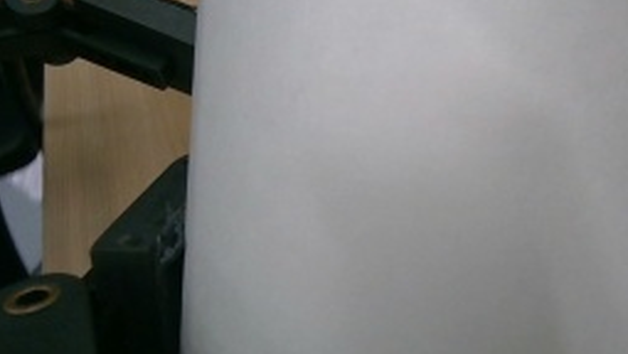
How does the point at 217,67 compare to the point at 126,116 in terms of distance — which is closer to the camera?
the point at 217,67

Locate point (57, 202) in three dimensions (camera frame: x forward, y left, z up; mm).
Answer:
(288, 128, -12)

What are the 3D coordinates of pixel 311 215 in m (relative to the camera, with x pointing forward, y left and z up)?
(0.058, 0.000, -0.004)

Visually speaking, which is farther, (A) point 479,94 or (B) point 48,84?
(B) point 48,84

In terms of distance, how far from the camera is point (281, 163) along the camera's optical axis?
0.059 meters

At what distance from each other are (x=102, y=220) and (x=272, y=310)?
0.755ft

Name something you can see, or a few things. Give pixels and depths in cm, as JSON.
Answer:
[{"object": "cup", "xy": [449, 136], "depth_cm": 5.3}]

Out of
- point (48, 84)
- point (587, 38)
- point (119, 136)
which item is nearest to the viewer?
point (587, 38)

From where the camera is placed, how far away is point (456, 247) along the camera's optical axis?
2.11 inches

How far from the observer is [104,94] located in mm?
349

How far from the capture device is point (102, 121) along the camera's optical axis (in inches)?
12.92

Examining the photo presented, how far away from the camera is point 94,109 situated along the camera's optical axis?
1.116 feet

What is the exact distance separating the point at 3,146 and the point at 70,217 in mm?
116

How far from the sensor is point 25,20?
12.0 cm

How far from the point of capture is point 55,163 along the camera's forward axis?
1.028 ft

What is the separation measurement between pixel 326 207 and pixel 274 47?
1.8cm

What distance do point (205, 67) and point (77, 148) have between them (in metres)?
0.276

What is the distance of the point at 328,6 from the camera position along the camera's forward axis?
0.184 feet
